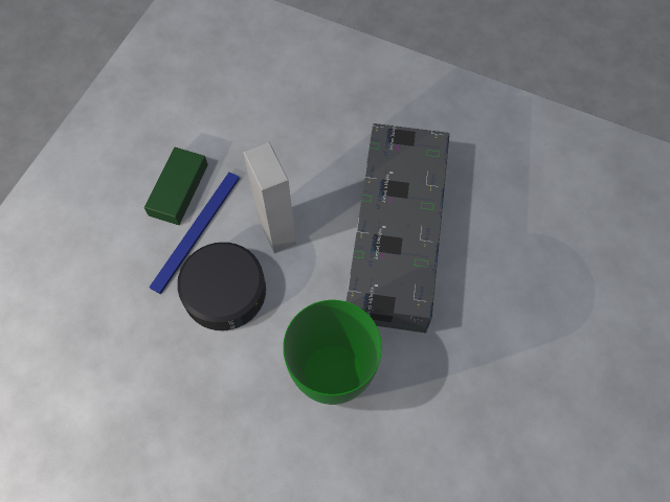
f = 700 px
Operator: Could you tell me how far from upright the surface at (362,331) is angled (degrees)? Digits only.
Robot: 7
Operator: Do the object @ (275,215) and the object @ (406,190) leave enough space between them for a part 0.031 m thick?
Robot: yep
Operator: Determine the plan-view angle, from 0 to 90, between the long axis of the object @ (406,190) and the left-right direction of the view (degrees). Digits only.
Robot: 82
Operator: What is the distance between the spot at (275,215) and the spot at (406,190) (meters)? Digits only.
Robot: 0.141
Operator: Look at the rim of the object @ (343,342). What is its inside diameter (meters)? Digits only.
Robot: 0.082
